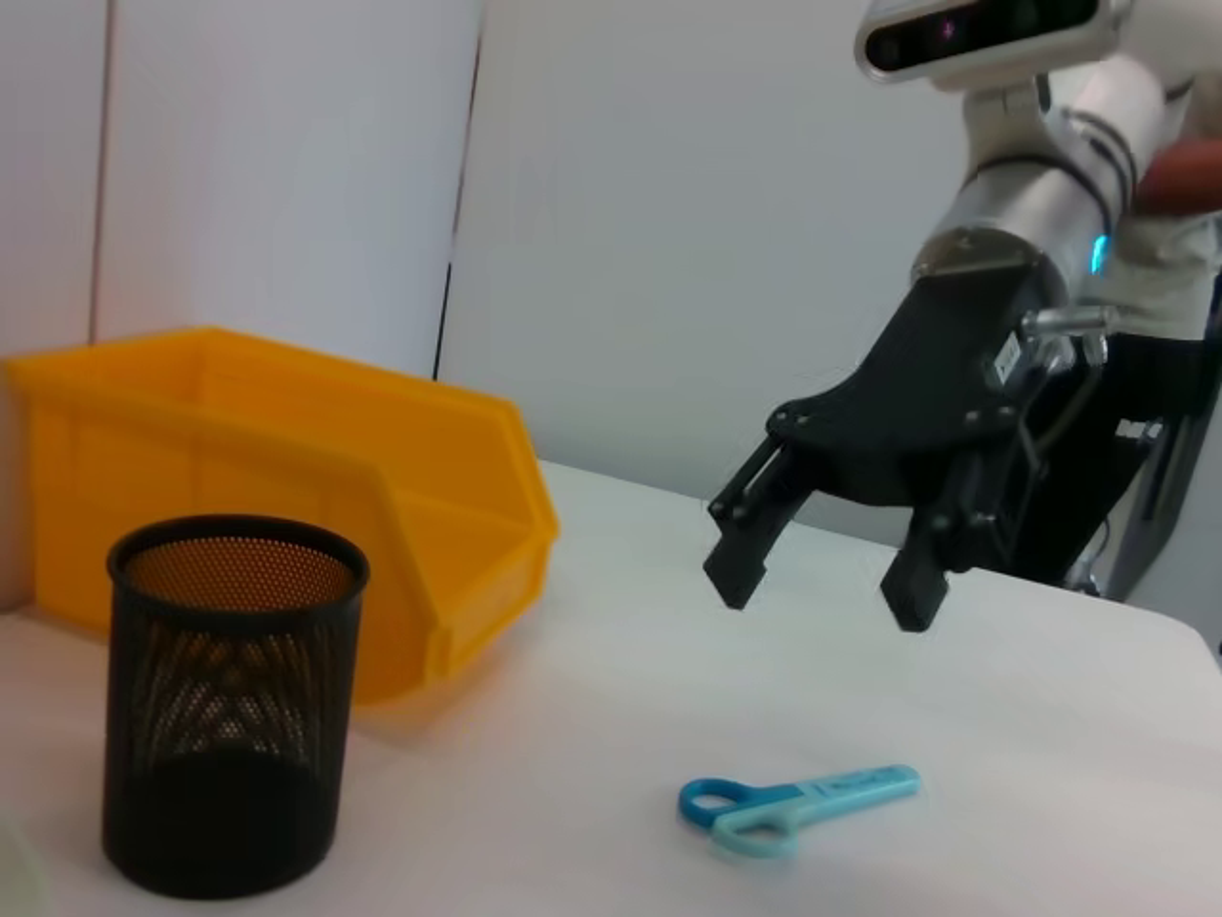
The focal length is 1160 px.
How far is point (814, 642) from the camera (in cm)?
66.2
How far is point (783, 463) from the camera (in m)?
0.413
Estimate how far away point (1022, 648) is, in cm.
70.8
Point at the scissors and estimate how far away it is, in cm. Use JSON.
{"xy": [793, 805], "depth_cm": 47.7}
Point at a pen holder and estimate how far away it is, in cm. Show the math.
Pixel: (235, 726)
Opposite edges: (108, 704), (350, 709)
Size in pixels = √((350 - 108)² + (709 - 704)²) = 242 px
Real size ≈ 7.6 cm
Depth = focal length · real size / size in pixels = 1160 · 7.6 / 242 = 36.4 cm
